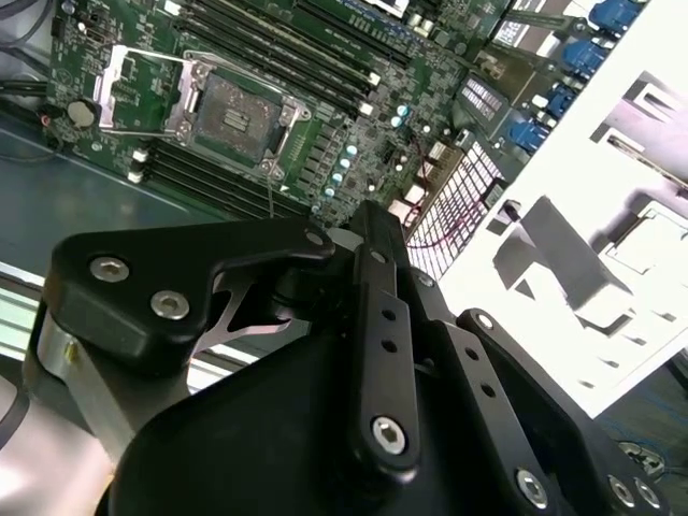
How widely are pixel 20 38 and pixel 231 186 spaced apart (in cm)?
19.2

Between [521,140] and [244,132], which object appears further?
[244,132]

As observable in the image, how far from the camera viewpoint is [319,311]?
113 mm

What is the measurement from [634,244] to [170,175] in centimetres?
41.5

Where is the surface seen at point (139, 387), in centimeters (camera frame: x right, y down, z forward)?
(-3.3, 2.2, 6.9)

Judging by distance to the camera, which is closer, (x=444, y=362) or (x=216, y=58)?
(x=444, y=362)

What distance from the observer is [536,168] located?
19.4cm

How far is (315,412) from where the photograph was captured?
0.070 metres

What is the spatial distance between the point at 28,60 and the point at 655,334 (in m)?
0.653

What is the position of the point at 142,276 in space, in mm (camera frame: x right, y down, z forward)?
(-36, 4, 76)

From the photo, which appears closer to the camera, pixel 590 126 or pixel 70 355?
pixel 70 355

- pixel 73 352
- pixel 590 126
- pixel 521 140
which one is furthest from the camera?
pixel 521 140

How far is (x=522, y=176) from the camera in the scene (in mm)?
196

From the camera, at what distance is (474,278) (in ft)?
0.747

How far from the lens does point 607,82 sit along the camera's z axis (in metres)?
0.174

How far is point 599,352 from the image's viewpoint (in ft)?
1.574

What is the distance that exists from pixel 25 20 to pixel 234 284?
36.1 cm

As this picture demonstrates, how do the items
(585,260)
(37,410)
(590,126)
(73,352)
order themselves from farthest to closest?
(37,410), (585,260), (590,126), (73,352)

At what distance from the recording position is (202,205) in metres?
0.375

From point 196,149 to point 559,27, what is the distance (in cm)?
26.8

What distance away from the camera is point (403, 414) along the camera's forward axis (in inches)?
2.68

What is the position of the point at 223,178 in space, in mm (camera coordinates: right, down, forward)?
(-101, -65, 361)

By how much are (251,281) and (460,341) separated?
50 millimetres
